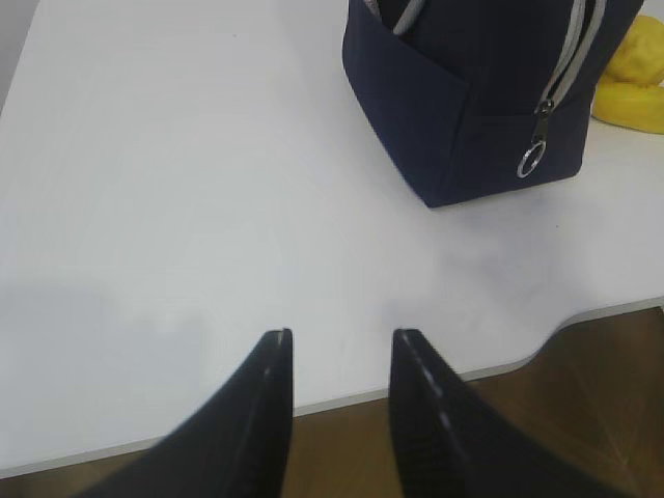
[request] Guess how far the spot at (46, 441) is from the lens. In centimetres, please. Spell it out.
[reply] Thirty-three centimetres.
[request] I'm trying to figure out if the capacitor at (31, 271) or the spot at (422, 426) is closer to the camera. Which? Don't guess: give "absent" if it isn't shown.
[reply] absent
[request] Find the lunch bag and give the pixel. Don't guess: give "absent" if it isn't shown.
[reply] (488, 93)
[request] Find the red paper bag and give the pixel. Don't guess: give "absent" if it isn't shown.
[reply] absent
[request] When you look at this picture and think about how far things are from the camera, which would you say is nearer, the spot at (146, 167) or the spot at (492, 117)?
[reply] The spot at (492, 117).
